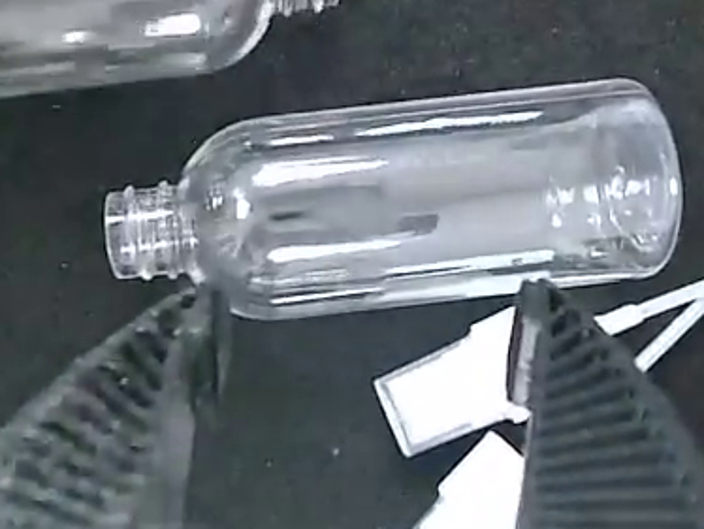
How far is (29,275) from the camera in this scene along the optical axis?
19.1cm

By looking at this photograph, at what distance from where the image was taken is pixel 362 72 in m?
0.20

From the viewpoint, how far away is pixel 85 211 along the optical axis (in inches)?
7.61

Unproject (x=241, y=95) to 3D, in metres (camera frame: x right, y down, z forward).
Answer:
(-0.026, -0.040, 0.198)

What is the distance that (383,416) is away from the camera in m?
0.19

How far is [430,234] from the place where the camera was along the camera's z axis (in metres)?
0.17

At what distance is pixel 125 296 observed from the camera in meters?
0.19

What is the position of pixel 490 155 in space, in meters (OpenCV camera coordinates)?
(0.027, -0.021, 0.165)

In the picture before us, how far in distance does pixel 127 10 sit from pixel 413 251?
2.94 inches

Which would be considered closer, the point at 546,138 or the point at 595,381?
the point at 595,381

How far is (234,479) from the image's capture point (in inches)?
7.40

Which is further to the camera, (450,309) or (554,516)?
(450,309)

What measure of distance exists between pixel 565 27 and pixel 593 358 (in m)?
0.11

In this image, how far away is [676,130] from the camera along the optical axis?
0.662ft

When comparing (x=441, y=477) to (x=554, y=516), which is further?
(x=441, y=477)

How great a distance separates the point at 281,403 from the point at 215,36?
81 mm

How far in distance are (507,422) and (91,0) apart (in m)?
0.12

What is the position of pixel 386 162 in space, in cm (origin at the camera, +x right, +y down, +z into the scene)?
(0.7, -2.0, 16.4)

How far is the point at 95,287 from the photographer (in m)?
0.19

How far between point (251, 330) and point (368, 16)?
7.9cm

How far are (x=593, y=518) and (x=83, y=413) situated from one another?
0.192ft
